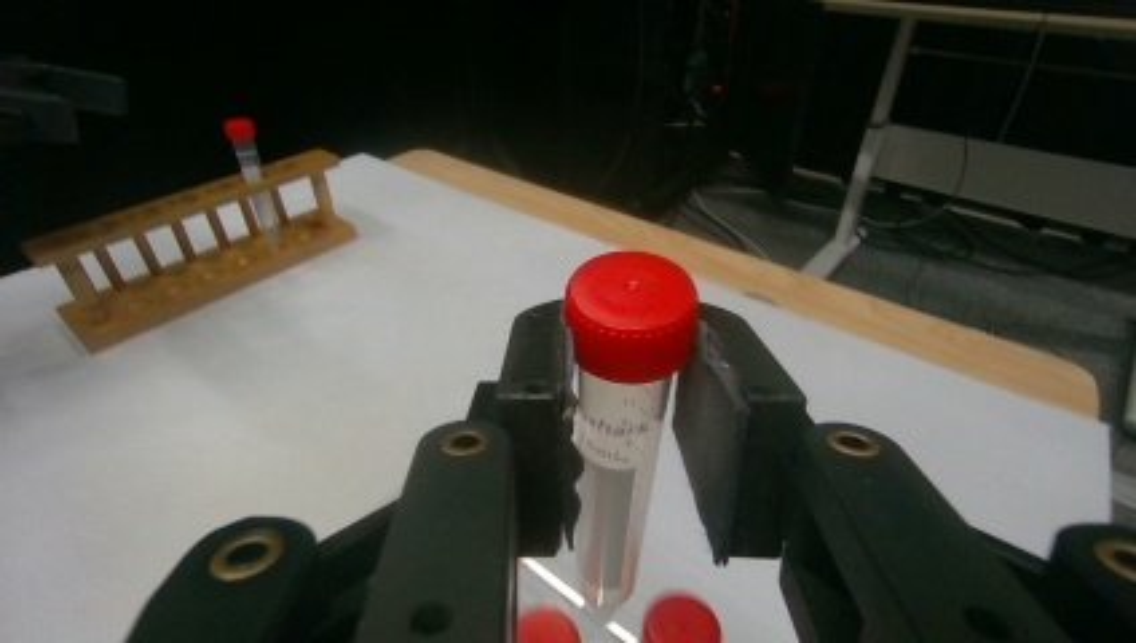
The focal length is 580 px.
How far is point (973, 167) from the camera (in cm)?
148.9
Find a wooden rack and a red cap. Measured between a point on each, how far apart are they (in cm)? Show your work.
Wooden rack: pixel (226, 261), depth ≈ 52.8 cm
Red cap: pixel (612, 338), depth ≈ 7.9 cm
Gap across the image ≈ 32.1 cm
Depth gap = 52.8 − 7.9 = 44.9 cm
Total distance = √(gap across the image² + depth gap²) = √(32.1² + 44.9²) = 55.2 cm
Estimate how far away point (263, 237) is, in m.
0.559
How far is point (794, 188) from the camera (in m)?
2.140
